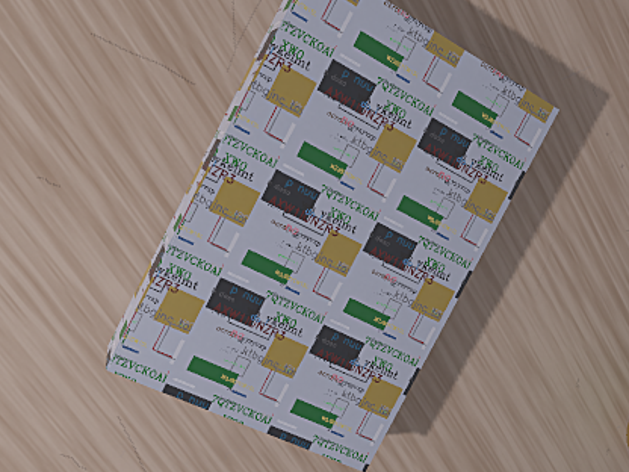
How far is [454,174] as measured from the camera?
1.058 ft

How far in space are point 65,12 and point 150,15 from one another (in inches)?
1.43

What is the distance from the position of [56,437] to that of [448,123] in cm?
24.0

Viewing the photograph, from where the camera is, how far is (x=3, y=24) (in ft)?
0.954

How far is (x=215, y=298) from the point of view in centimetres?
30.5

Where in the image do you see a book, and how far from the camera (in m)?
(330,223), 0.312 m

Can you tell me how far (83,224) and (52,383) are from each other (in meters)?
0.079

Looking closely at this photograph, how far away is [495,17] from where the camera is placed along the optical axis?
1.136 ft

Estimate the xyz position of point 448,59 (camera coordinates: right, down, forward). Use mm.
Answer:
(61, -80, 311)

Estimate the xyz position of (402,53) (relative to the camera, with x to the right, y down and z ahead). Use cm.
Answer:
(3.9, -8.1, 30.5)

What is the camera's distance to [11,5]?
0.290 metres

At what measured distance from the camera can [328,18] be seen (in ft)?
0.965

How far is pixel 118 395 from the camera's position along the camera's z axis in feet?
1.096

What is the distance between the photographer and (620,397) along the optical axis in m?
0.410
